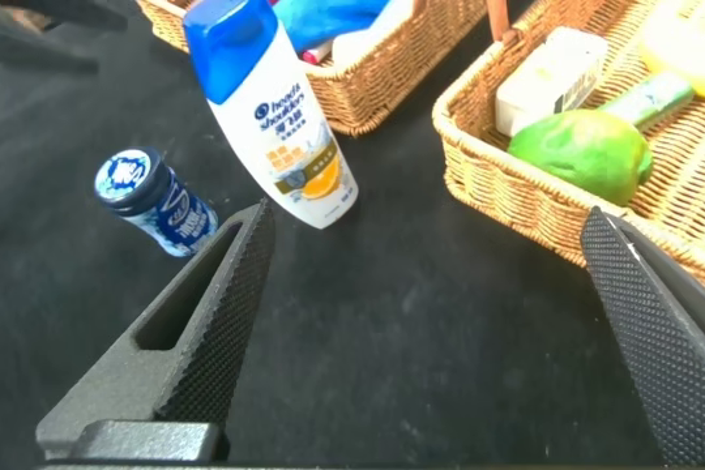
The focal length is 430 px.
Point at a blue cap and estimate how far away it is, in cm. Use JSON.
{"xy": [230, 25], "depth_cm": 20.2}
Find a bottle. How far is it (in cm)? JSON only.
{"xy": [247, 64], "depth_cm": 21.7}
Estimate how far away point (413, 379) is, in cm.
25.6
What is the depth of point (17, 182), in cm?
44.1
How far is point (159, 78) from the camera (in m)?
0.48
